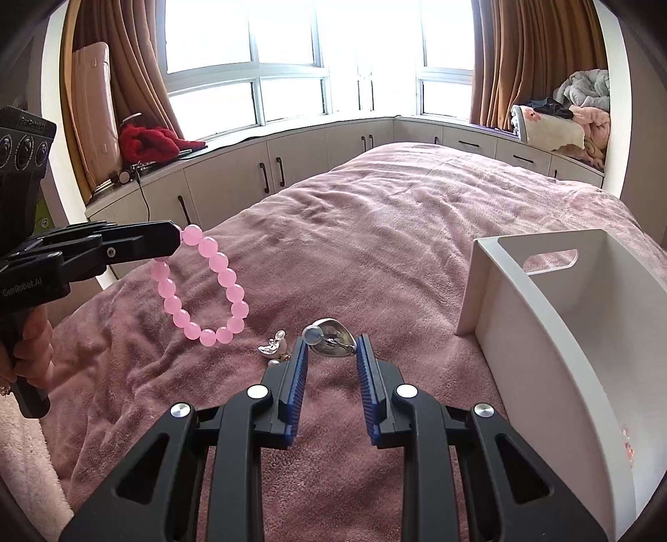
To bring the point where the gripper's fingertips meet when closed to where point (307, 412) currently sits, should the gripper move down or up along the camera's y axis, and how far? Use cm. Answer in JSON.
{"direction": "down", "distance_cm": 6.2}

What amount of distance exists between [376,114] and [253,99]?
0.886 m

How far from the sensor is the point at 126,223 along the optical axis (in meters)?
0.580

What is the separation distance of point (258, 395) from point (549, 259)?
36.5 cm

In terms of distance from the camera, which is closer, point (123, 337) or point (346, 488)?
point (346, 488)

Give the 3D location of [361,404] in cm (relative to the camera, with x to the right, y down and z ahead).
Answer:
(2.0, 9.1, 16.7)

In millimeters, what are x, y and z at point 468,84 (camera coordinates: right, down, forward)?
(1080, -1536, 1396)

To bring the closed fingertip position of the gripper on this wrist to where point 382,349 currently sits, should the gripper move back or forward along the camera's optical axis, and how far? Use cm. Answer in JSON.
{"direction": "forward", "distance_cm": 7.1}

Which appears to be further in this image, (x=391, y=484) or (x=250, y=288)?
(x=250, y=288)

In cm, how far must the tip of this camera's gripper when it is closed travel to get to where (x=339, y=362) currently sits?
7.5

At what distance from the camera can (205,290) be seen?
0.881 feet

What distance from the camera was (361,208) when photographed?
0.373m

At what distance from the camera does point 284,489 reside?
0.397 feet

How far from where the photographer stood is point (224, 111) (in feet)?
4.055

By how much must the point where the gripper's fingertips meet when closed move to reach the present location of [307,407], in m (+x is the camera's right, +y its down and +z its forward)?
(-0.020, 0.059, 0.041)

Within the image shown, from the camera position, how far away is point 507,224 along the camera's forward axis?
32.3cm

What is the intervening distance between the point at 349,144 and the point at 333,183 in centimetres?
94.3

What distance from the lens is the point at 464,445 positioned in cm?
5.8

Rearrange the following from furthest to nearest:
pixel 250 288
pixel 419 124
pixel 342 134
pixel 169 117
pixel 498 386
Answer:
pixel 419 124 → pixel 342 134 → pixel 169 117 → pixel 250 288 → pixel 498 386

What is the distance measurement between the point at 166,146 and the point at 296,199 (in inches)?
26.93

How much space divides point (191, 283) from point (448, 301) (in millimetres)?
292

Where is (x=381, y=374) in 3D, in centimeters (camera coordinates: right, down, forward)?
(1.8, 3.7, 9.2)

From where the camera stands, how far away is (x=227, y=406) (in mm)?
69

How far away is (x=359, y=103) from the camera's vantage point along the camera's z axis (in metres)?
2.084

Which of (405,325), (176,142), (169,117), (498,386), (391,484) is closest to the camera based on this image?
(391,484)

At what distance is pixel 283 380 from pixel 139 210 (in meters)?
0.811

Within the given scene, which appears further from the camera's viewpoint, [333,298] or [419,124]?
[419,124]
